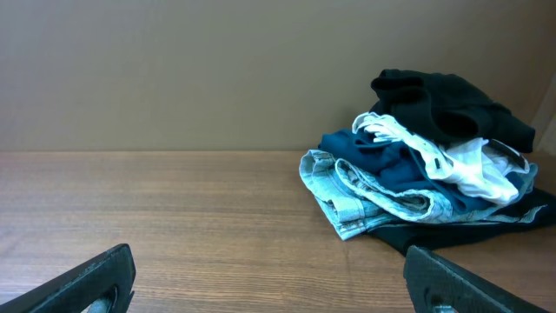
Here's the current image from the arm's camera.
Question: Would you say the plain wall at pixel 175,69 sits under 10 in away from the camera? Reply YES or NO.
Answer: NO

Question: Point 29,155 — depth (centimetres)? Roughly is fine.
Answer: About 65 cm.

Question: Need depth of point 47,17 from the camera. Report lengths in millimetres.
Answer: Its depth is about 529 mm.

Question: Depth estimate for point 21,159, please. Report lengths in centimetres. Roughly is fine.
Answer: Estimated at 63 cm.

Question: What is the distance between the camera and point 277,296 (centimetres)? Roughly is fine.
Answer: The depth is 30 cm.

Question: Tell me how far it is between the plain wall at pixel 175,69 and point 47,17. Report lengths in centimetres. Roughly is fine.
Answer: Estimated: 25 cm.

